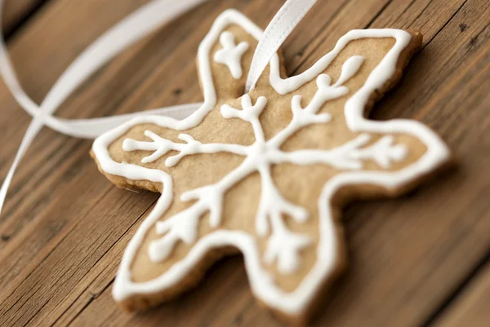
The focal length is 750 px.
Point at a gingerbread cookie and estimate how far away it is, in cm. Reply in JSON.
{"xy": [266, 167], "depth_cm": 15.9}
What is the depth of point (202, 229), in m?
0.16
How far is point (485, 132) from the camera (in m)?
0.15
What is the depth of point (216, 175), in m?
0.16
